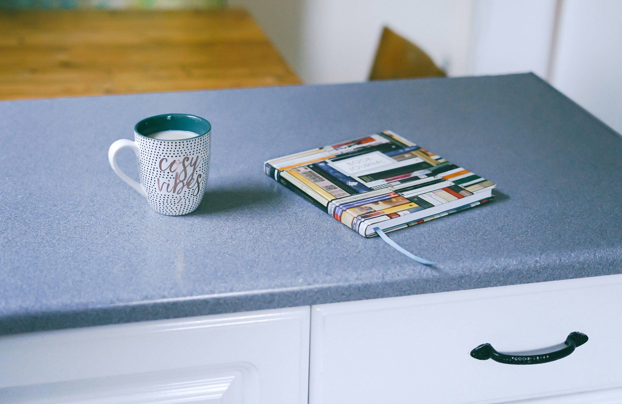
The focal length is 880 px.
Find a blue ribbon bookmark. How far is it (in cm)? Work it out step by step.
Location: (400, 248)
Edge pixels: (372, 229), (432, 265)
Size in pixels = sqrt((432 - 372)^2 + (265 - 229)^2) = 70 px
Actual size: about 6.7 cm
Depth = focal length * actual size / size in pixels = 880 * 6.7 / 70 = 84.2 cm
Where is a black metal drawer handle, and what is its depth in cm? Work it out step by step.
Location: (529, 359)
Edge pixels: (471, 355), (586, 341)
Size in pixels = sqrt((586 - 471)^2 + (355 - 341)^2) = 116 px
Actual size: about 11.7 cm
Depth = focal length * actual size / size in pixels = 880 * 11.7 / 116 = 88.8 cm
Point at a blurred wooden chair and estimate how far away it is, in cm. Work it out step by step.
Location: (401, 60)
Edge pixels: (375, 52), (446, 74)
Size in pixels = sqrt((446 - 375)^2 + (74 - 52)^2) = 74 px
Actual size: about 18.1 cm
Depth = focal length * actual size / size in pixels = 880 * 18.1 / 74 = 215.2 cm
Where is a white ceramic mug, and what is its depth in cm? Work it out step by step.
Location: (169, 162)
Edge pixels: (164, 115), (174, 214)
Size in pixels = sqrt((174 - 164)^2 + (214 - 115)^2) = 100 px
Actual size: about 9.9 cm
Depth = focal length * actual size / size in pixels = 880 * 9.9 / 100 = 87.1 cm
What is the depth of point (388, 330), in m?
0.849
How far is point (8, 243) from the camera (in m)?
0.841
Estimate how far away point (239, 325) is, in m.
0.818
